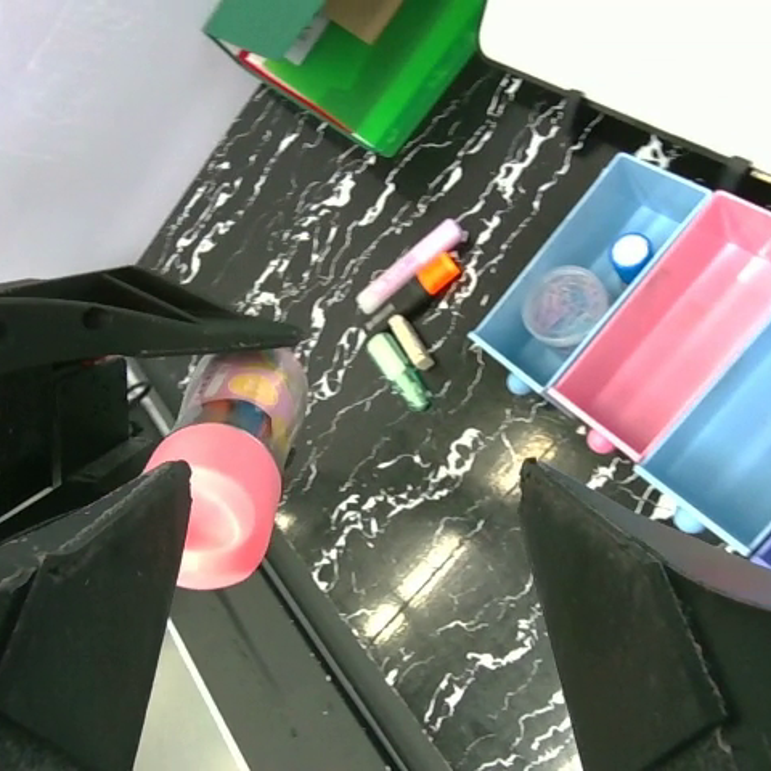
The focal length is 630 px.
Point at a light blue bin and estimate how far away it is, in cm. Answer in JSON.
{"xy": [635, 196], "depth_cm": 48.0}
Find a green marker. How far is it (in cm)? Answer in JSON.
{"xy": [381, 346], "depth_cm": 58.0}
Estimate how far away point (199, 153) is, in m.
0.834
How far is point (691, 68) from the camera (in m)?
0.442
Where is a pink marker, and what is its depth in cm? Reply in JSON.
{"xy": [445, 236], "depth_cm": 56.6}
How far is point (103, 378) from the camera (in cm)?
26.2
